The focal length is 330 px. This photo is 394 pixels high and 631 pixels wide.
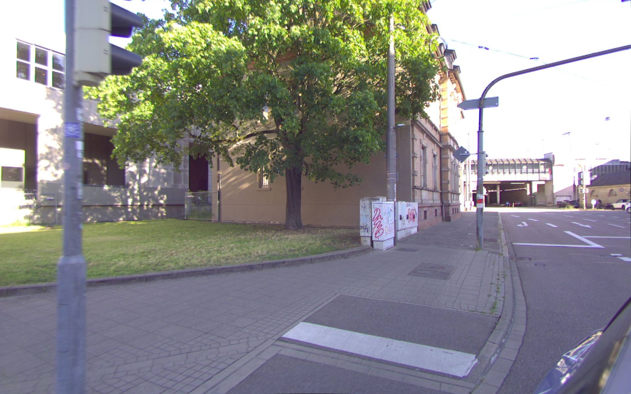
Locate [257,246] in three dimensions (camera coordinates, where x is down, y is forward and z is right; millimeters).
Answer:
(1437, 9079, -1486)

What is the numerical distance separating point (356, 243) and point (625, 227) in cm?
1636

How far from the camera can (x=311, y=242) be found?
393 inches

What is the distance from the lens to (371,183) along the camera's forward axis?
16485 millimetres

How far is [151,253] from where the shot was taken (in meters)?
8.46

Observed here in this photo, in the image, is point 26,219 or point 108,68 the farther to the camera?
point 26,219

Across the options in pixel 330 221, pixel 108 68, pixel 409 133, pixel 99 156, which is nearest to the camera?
pixel 108 68

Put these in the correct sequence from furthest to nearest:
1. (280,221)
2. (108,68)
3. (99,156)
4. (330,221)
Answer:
(99,156) > (280,221) > (330,221) > (108,68)

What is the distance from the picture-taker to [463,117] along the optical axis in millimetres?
33871

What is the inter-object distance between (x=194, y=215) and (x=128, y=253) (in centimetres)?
1572

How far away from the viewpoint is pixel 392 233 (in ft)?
33.3

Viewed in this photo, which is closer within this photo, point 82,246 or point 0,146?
point 82,246

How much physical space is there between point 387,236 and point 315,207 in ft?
28.4

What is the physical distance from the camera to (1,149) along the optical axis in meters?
20.9

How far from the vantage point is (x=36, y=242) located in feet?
35.0

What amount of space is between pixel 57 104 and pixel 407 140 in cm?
2080

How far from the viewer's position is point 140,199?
80.1 ft

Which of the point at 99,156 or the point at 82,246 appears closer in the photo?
the point at 82,246

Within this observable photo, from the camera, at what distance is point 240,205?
20924mm

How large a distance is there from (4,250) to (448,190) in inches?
884

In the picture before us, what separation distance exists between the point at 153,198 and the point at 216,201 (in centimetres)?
667

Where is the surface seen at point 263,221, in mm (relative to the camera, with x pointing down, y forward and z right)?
(1682, 19942, -2908)

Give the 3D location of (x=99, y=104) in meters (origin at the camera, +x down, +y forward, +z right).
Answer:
(-2.95, 11.31, -7.36)
